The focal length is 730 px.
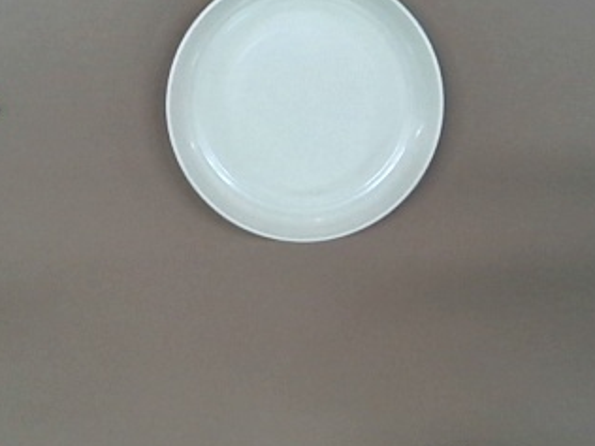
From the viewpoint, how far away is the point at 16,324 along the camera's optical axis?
1.944 ft

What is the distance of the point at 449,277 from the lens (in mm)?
588

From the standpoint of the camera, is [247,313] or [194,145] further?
[247,313]

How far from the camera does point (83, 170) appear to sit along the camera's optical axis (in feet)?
1.823

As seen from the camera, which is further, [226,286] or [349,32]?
[226,286]

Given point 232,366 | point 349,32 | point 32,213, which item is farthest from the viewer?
point 232,366

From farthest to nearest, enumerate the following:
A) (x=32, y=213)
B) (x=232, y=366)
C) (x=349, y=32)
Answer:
1. (x=232, y=366)
2. (x=32, y=213)
3. (x=349, y=32)

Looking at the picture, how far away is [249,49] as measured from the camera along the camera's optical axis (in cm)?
52.9

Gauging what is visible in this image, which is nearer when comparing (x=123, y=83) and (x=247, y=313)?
(x=123, y=83)

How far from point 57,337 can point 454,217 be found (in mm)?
337

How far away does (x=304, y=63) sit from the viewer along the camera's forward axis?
533 mm

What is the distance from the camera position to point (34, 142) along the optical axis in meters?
0.548

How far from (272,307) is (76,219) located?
0.171 metres

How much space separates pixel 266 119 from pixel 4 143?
0.202m

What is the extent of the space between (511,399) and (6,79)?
48.0 centimetres

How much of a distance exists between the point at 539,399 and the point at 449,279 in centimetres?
13.6

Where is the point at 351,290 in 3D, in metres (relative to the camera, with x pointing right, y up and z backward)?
(0.042, -0.054, -0.590)

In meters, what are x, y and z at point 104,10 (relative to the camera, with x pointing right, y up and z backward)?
(-0.141, 0.155, -0.521)

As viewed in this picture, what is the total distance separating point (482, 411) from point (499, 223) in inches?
6.52

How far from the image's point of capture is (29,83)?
0.535 m

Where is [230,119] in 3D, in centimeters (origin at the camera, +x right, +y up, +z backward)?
(-5.0, 7.8, -54.2)

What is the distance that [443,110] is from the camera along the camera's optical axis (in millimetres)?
526

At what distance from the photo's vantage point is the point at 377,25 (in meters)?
0.522
